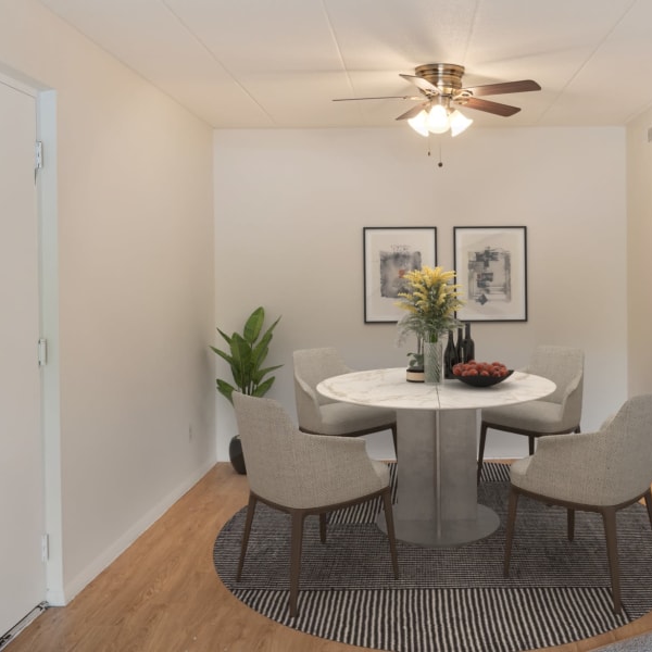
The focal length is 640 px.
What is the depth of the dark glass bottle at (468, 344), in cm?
368.8
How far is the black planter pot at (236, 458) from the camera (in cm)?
458.6
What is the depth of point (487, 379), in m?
3.264
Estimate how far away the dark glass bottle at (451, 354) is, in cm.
367.8
